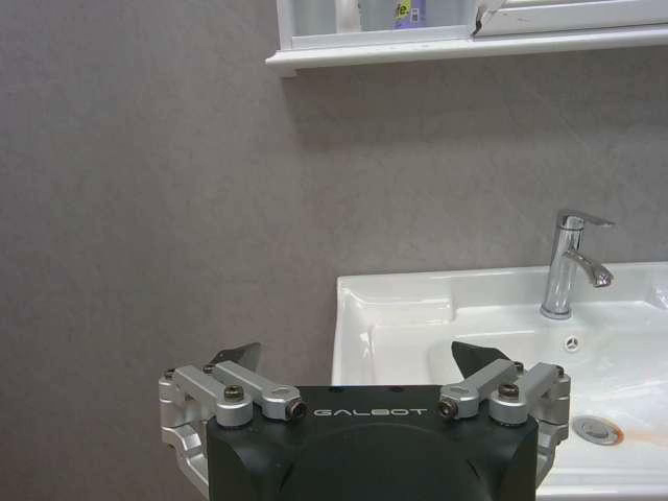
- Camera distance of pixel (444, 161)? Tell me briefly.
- In this image, the depth of pixel (444, 161) is roughly 72.8 cm.
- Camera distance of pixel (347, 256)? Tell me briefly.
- In this image, the depth of pixel (347, 256) is roughly 78.7 cm.
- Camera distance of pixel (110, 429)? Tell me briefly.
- In this image, the depth of pixel (110, 429) is roughly 93.5 cm.
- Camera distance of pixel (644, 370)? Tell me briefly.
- In this image, the depth of pixel (644, 370) is roughly 67.5 cm.
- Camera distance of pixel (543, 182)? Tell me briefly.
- In this image, the depth of pixel (543, 182) is roughly 73.5 cm.
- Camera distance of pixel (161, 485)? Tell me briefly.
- In this image, the depth of pixel (161, 485) is roughly 98.4 cm.
